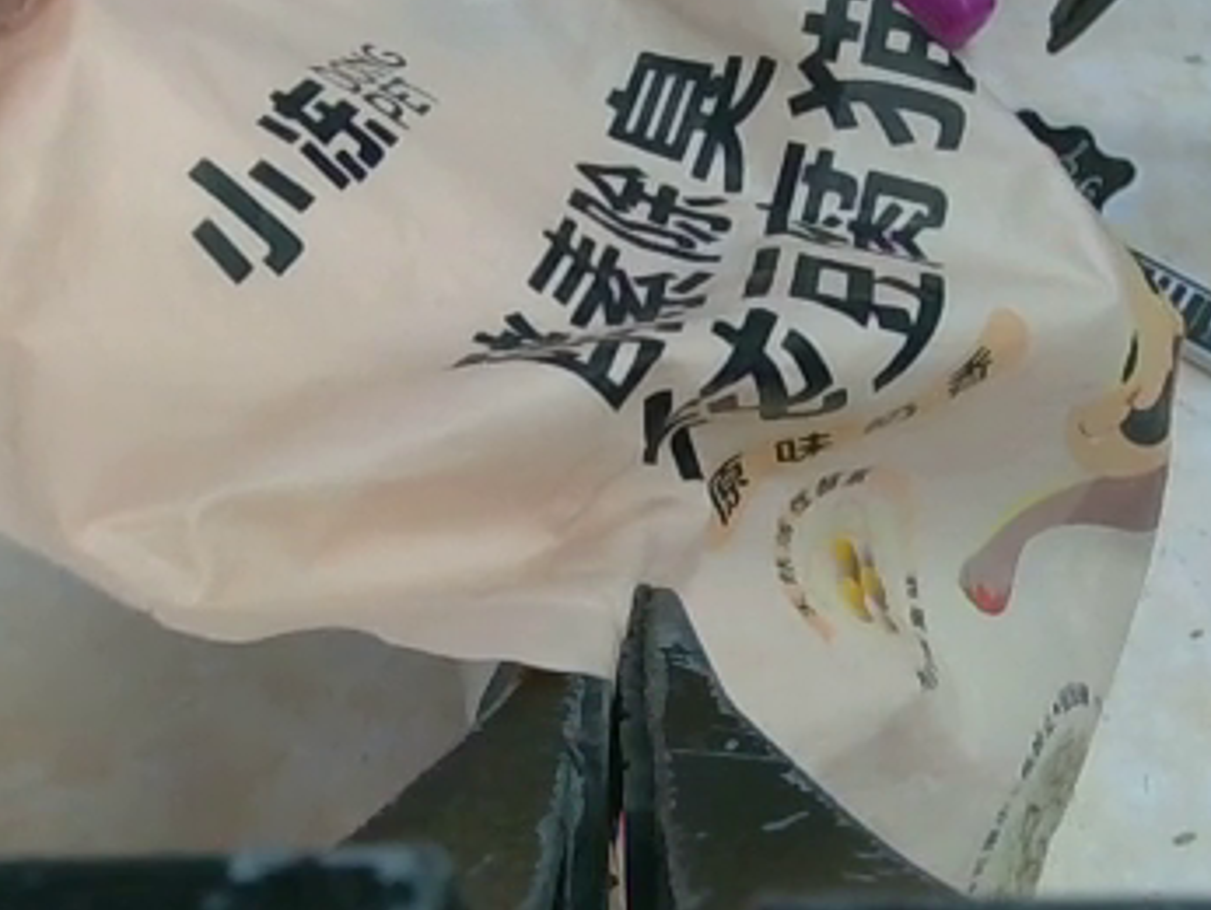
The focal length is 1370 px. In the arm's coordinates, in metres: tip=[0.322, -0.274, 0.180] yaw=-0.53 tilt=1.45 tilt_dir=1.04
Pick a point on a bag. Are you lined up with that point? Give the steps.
Bag: pixel (145, 211)
Spot straight below the gripper: (625, 626)
Error right in the picture ≈ -0.045 m
Error up in the picture ≈ 0.023 m
Picture right, in the arm's axes = (cos(yaw), sin(yaw)) = (cos(-0.53), sin(-0.53)) = (0.863, -0.506)
Picture up, in the arm's axes = (-sin(yaw), cos(yaw)) = (0.506, 0.863)
Move = error right × picture right + error up × picture up = -0.045 × (0.863, -0.506) + 0.023 × (0.506, 0.863) = (-0.027, 0.043) m
Target = tip + move = (0.322, -0.274) + (-0.027, 0.043) = (0.295, -0.231) m
Length of the move = √((-0.027)² + 0.043²) = 0.051 m
Lined up (within 0.02 m)? 0.051 ≥ 0.02, so no
